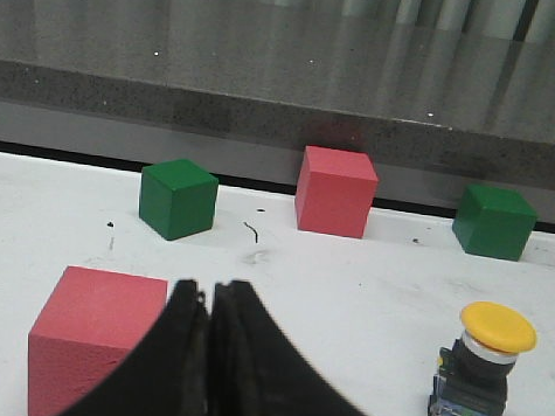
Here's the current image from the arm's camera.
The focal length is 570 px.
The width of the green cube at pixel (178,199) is 65 millimeters.
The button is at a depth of 310 millimeters.
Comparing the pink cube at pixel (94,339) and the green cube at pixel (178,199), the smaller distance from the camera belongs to the pink cube.
